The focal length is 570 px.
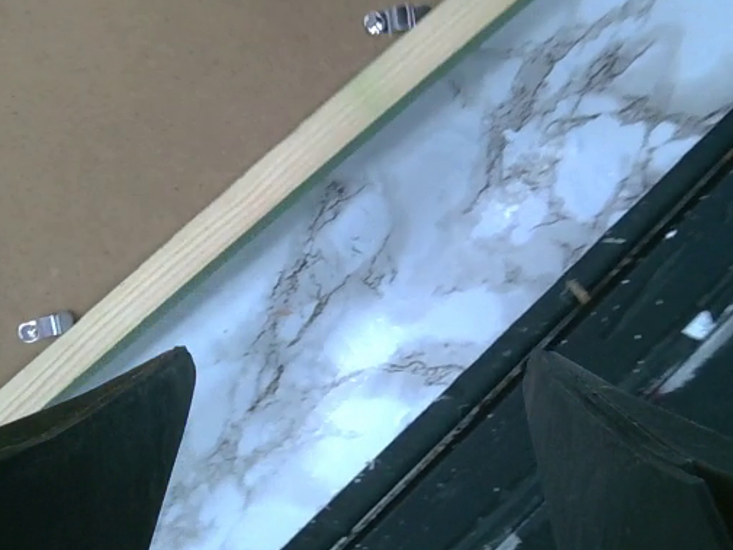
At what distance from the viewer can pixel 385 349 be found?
29.5 cm

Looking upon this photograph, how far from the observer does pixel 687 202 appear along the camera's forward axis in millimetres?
298

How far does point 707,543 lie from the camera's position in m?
0.065

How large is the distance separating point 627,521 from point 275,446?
237mm

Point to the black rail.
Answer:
(614, 376)

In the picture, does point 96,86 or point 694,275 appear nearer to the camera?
point 96,86

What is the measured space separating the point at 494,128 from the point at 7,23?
22.8 centimetres

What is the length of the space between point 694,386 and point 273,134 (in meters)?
0.263

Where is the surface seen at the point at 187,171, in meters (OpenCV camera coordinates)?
(-0.084, -0.048, 0.271)

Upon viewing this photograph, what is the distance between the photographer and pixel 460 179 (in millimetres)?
287

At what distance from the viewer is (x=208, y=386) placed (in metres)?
0.292

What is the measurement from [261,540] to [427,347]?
0.456ft

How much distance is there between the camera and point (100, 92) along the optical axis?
0.265 metres

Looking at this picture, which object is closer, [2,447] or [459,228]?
[2,447]

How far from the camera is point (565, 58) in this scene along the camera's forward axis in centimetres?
28.2

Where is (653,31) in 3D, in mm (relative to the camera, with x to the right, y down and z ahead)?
(145, -123, 283)

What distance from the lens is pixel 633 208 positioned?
0.297m
